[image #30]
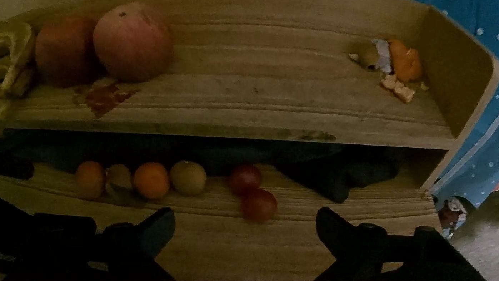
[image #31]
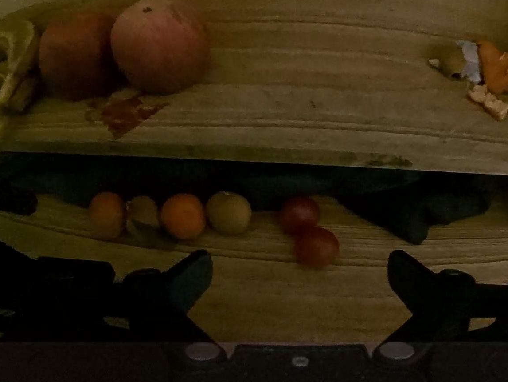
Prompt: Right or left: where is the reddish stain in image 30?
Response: Left

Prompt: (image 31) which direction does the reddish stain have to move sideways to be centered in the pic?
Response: Right

